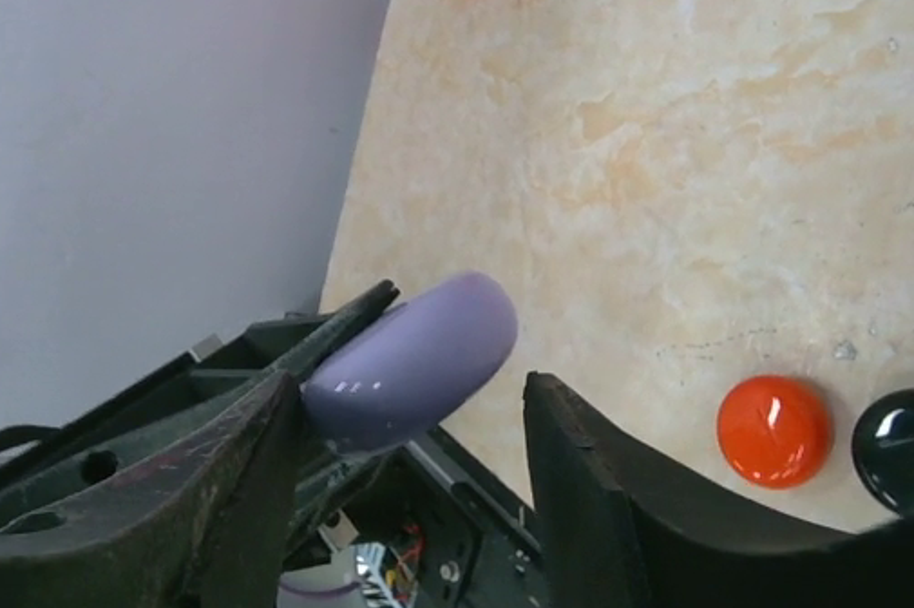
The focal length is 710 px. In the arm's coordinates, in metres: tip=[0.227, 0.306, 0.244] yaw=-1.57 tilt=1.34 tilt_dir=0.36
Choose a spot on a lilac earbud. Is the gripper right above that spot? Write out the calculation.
Lilac earbud: pixel (418, 362)
Spot straight below the gripper: (418, 382)
Offset right in the image ≈ 0.020 m
Offset up in the image ≈ 0.000 m
Image right, in the arm's axes = (cos(yaw), sin(yaw)) = (cos(-1.57), sin(-1.57)) = (0.001, -1.000)
Image up, in the arm's axes = (-sin(yaw), cos(yaw)) = (1.000, 0.001)
Move = offset right × image right + offset up × image up = 0.020 × (0.001, -1.000) + 0.000 × (1.000, 0.001) = (0.000, -0.020) m
Target = tip + move = (0.227, 0.306) + (0.000, -0.020) = (0.227, 0.286) m
Length of the move = √(0.000² + (-0.020)²) = 0.02000 m
Lined up (within 0.02 m)? 0.02000 ≥ 0.02, so no
